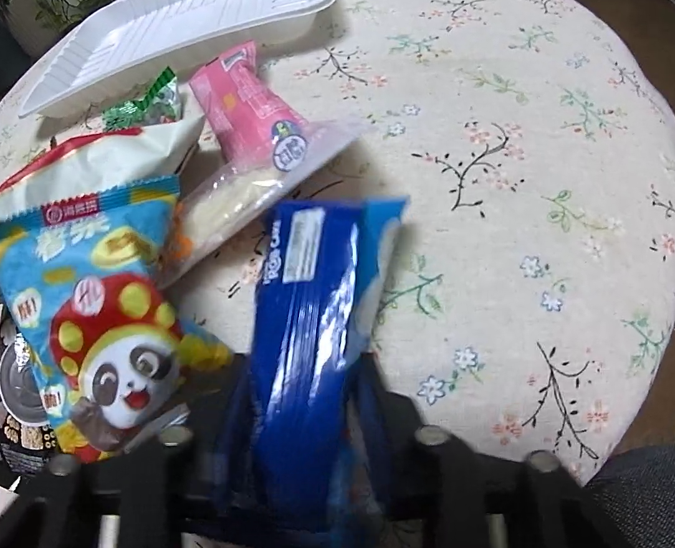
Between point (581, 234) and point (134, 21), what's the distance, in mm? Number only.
444
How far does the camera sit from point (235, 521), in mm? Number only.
88
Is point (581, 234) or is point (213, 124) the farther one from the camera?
point (213, 124)
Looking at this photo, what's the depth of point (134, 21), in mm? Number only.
304
